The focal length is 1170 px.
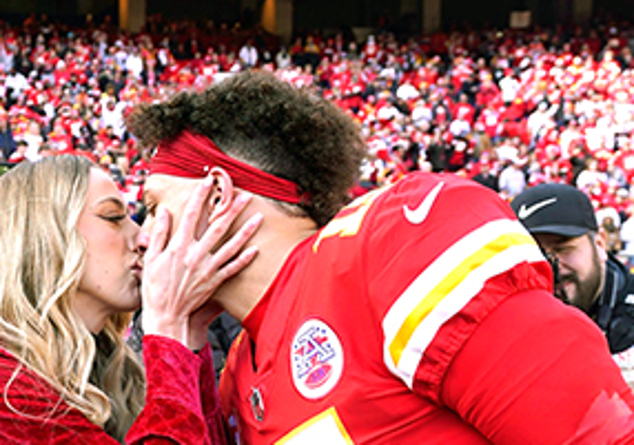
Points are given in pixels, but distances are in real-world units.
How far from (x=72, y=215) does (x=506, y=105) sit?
25437mm

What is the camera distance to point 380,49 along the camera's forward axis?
31.6m

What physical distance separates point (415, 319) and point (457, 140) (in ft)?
78.3

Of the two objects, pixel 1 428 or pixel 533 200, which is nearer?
pixel 1 428

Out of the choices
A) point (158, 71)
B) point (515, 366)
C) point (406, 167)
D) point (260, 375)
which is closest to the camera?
point (515, 366)

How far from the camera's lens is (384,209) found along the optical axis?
152cm

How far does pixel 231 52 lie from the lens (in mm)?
30882

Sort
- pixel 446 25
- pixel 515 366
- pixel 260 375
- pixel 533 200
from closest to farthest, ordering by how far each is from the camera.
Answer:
pixel 515 366
pixel 260 375
pixel 533 200
pixel 446 25

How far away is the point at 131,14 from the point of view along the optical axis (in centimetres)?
3125

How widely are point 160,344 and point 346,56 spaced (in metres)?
29.8

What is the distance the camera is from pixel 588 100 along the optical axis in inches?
1016

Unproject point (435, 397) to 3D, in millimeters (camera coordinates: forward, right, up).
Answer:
(1431, 144, -213)

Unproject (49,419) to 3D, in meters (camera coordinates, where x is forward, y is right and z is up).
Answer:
(1.77, -0.41, -0.30)

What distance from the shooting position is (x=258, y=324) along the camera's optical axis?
5.86 feet

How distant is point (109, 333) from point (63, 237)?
11.5 inches

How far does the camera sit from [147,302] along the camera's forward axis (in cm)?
180

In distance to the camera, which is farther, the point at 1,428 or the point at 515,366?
the point at 1,428

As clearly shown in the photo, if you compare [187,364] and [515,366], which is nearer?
[515,366]

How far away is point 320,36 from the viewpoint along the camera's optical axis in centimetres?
3333

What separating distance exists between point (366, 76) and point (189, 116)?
90.6ft

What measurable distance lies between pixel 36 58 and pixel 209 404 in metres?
25.8

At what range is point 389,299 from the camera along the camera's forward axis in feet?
4.73

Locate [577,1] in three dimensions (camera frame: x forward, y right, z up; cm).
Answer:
(3395, 722, 615)
